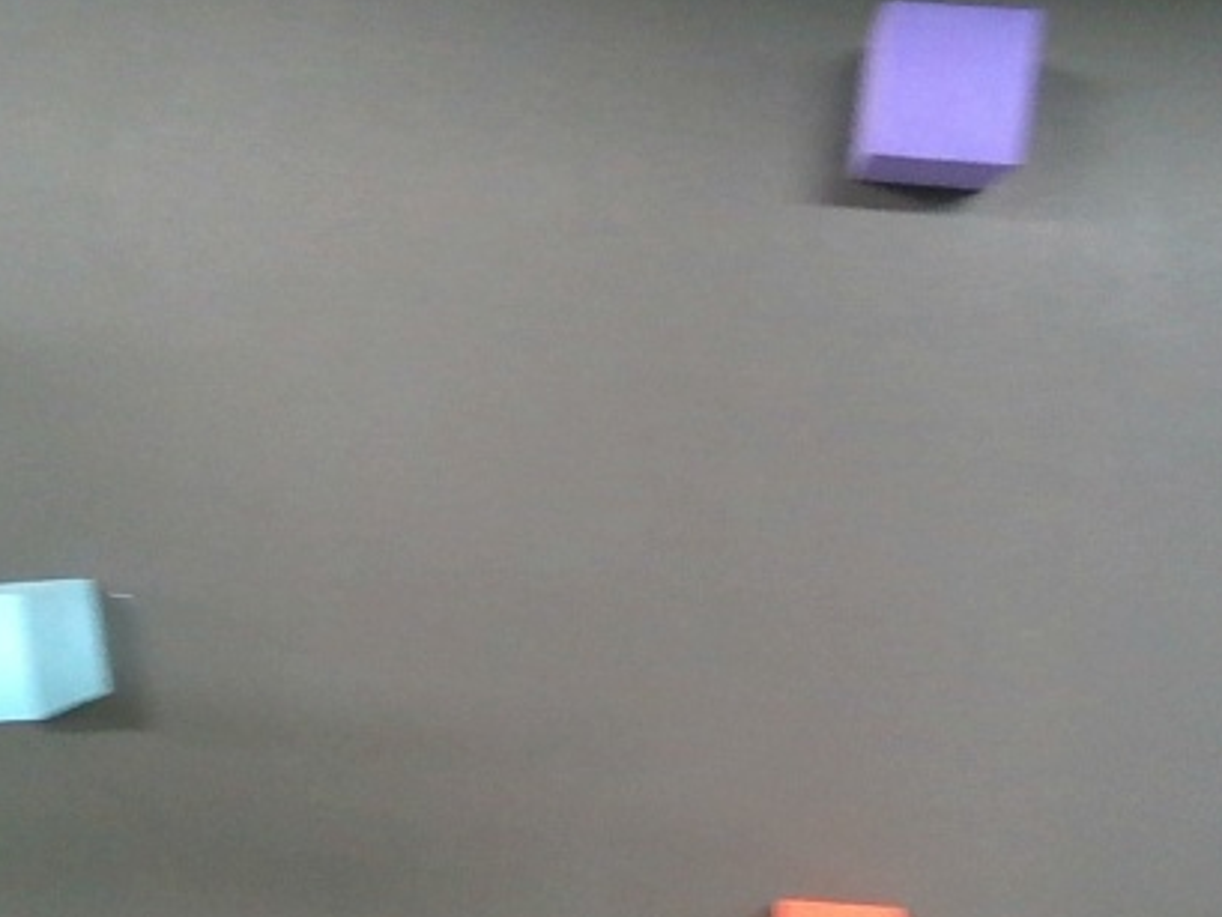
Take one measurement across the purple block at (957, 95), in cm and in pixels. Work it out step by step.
Actual size ~ 7.1 cm
Endpoints: (857, 83), (1032, 105)
Apparent size = sqrt((1032 - 857)**2 + (105 - 83)**2) = 176 px
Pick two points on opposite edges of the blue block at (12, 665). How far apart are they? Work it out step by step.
Actual size ~ 6.6 cm
Endpoints: (1, 583), (20, 719)
Apparent size = sqrt((20 - 1)**2 + (719 - 583)**2) = 137 px
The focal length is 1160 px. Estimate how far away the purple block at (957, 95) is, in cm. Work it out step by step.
Depth = focal length * actual size / apparent size = 1160 * 7.1 / 176 = 46.8 cm
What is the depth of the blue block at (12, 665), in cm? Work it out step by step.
Depth = focal length * actual size / apparent size = 1160 * 6.6 / 137 = 55.9 cm
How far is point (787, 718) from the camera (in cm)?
58.0
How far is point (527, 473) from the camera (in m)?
0.573
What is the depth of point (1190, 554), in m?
0.546
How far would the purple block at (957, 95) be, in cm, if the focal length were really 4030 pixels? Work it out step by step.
Depth = focal length * actual size / apparent size = 4030 * 7.1 / 176 = 162.6 cm
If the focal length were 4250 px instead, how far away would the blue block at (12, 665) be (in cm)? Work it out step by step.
Depth = focal length * actual size / apparent size = 4250 * 6.6 / 137 = 204.7 cm
